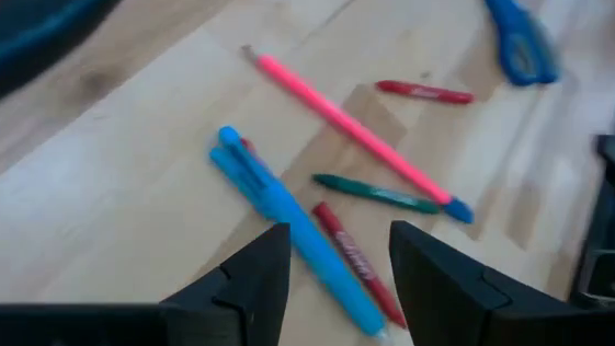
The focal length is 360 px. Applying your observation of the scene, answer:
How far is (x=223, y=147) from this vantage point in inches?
7.04

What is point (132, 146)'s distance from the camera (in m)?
0.166

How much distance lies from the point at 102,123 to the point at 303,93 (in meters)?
0.105

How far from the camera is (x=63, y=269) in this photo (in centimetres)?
14.4

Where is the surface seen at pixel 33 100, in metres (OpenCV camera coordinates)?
(-0.119, -0.032, 0.154)

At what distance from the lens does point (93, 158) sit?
158mm

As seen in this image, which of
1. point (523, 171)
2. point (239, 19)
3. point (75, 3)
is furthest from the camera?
point (523, 171)

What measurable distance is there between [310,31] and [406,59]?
0.247 ft

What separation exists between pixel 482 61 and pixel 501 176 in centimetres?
9.8

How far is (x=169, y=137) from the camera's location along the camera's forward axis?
6.86 inches

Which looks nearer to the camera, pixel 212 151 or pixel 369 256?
pixel 212 151

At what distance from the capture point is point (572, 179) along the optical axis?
1.016 ft

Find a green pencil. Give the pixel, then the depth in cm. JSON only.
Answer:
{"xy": [379, 192], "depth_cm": 21.1}

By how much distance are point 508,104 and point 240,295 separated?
30.3 cm

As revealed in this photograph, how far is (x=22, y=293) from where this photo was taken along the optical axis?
0.137 metres

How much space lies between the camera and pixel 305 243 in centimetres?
18.1

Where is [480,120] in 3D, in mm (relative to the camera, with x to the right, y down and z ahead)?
(135, -40, 274)

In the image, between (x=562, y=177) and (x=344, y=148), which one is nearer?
(x=344, y=148)
